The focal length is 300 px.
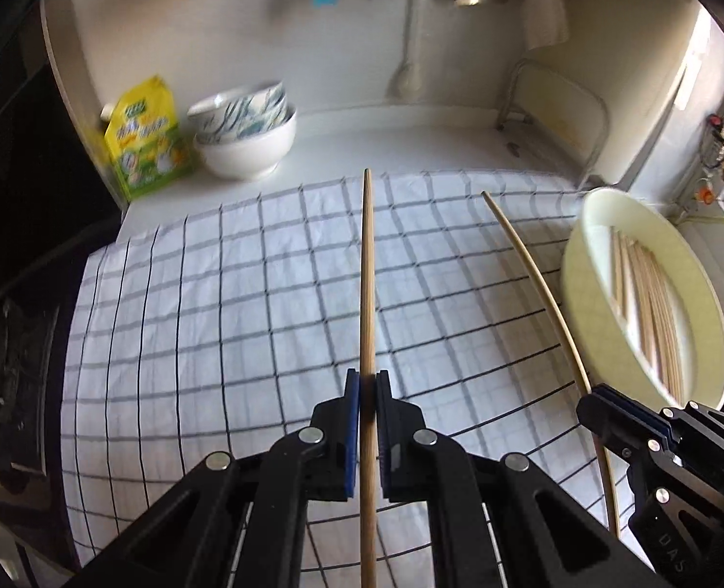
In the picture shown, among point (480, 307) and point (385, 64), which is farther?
point (385, 64)

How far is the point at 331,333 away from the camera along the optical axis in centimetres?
24.4

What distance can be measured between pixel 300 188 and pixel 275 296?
0.427 feet

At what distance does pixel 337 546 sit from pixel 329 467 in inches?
6.11

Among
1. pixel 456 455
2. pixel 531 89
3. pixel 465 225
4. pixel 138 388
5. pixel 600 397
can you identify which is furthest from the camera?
pixel 531 89

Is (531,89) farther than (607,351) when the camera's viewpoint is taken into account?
Yes

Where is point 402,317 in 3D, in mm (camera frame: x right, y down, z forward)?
(35, 20, 253)

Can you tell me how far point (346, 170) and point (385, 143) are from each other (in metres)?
0.095

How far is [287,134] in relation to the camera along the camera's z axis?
31.6 centimetres

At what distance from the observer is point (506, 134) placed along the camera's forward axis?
0.457 metres

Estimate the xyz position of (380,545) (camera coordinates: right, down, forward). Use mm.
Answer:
(12, 175, 153)

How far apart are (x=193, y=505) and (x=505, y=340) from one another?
255 millimetres

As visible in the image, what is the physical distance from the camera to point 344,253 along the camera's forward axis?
0.948ft

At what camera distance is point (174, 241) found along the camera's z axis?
29.1cm

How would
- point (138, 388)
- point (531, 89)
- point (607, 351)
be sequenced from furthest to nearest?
point (531, 89) > point (138, 388) > point (607, 351)

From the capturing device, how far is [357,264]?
0.282m

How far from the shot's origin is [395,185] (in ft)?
1.034

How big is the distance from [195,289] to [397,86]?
1.341 feet

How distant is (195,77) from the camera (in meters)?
0.287

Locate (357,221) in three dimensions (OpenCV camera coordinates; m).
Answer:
(-0.005, -0.077, 0.310)

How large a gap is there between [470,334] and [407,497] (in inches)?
7.83

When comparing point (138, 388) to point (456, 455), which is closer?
point (456, 455)

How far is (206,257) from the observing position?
0.285 meters
